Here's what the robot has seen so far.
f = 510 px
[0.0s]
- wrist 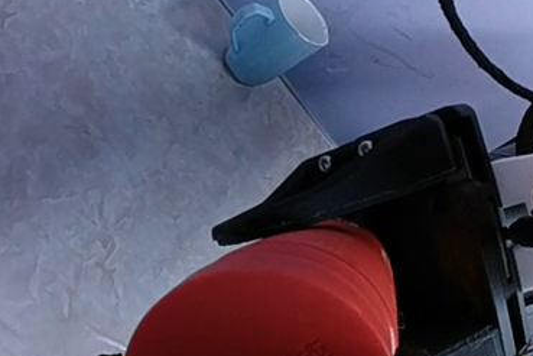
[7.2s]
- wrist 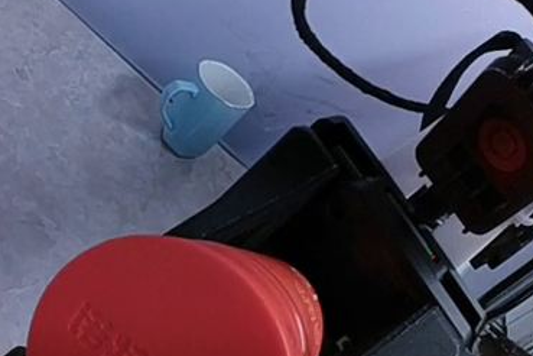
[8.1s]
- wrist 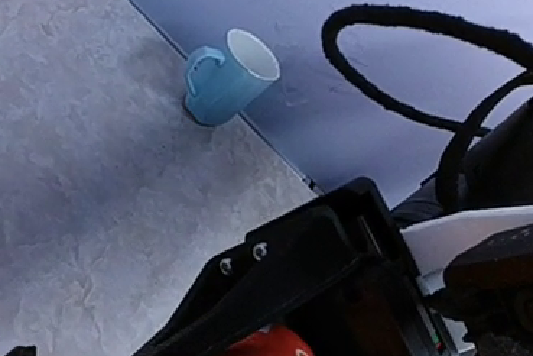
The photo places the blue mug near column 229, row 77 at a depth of 59.0 cm.
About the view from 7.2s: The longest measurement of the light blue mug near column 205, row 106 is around 12.7 cm.
